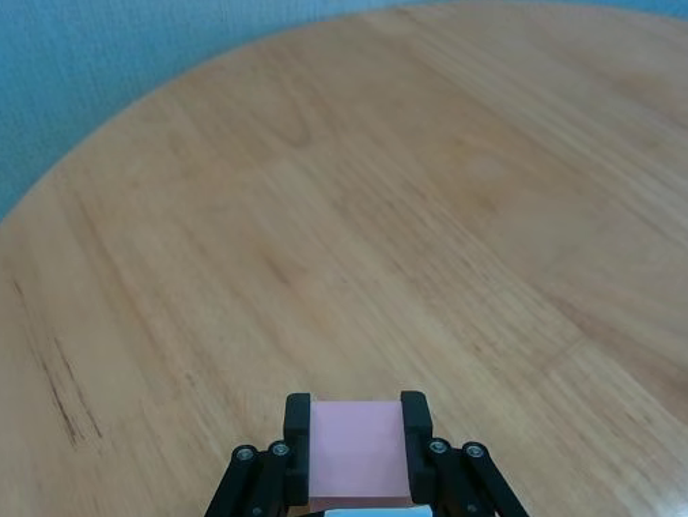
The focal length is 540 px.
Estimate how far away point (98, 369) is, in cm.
21.2
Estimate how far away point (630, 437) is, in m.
0.20
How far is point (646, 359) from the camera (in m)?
0.22
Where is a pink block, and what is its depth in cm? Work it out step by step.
Position in the image: (358, 468)
Edges: (311, 456), (405, 450)
Apparent span = √((405 − 311)² + (456 − 450)²) = 94 px
Physical span ≈ 2.7 cm
Depth = focal length × physical span / apparent span = 540 × 2.7 / 94 = 15.5 cm
